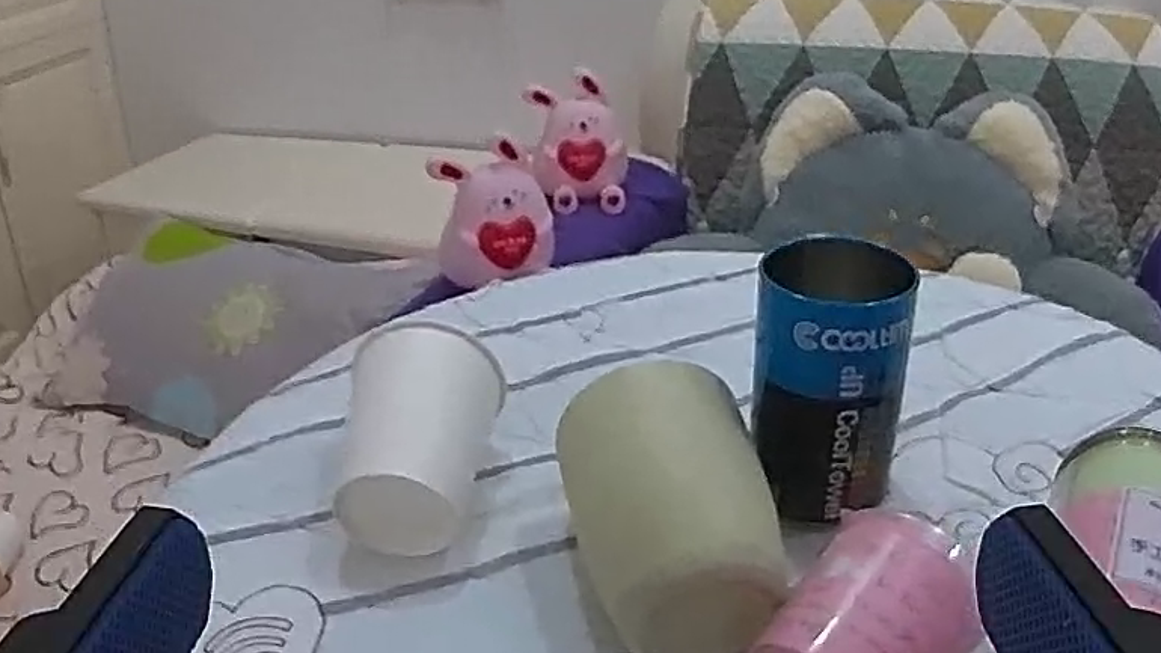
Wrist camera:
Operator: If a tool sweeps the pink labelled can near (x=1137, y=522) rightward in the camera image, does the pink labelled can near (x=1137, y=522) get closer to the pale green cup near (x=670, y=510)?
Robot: No
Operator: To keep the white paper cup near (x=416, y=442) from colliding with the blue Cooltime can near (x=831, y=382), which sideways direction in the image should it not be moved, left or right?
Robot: Right
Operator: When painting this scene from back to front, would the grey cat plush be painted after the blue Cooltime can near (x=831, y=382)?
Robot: No
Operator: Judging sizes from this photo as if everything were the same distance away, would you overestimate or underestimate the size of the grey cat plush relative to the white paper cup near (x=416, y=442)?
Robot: Underestimate
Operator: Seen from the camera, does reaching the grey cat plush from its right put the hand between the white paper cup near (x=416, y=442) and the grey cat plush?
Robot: No
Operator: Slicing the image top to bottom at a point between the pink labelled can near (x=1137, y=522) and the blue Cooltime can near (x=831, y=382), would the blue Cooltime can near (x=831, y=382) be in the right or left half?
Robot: Left
